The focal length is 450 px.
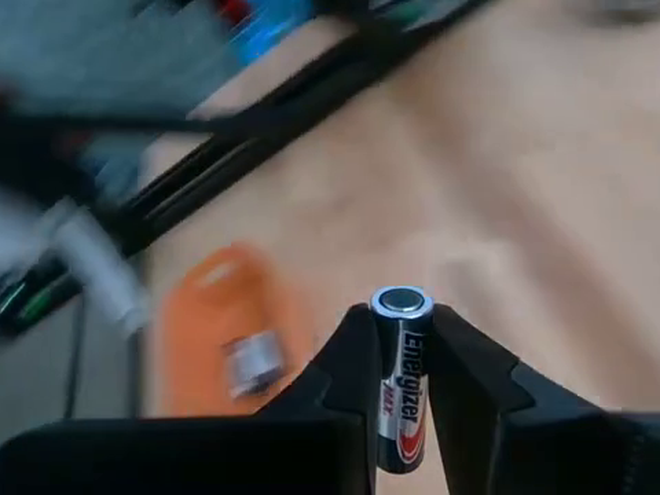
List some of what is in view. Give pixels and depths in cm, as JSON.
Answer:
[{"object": "battery", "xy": [399, 371], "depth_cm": 9.5}]

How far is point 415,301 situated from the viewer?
0.323 ft

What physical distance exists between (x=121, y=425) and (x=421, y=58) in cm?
46.5

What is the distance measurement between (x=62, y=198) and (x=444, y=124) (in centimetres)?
39.3

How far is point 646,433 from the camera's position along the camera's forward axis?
33mm

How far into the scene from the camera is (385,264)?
36.0 centimetres

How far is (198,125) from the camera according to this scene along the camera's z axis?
1.500 ft

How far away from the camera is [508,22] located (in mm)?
395

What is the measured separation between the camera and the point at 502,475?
0.189 ft

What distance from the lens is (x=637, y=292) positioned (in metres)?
0.25

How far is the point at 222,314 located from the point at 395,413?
0.33 metres

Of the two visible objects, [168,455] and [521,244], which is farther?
[521,244]

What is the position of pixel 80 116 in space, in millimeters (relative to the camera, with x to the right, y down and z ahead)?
(-226, -119, 422)

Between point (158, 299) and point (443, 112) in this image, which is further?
point (158, 299)

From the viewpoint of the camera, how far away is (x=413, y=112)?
1.360 ft

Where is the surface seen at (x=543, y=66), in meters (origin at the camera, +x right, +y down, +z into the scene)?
(0.175, -0.148, 0.352)

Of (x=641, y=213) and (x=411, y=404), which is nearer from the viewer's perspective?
(x=411, y=404)

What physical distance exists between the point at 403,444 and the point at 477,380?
0.04m
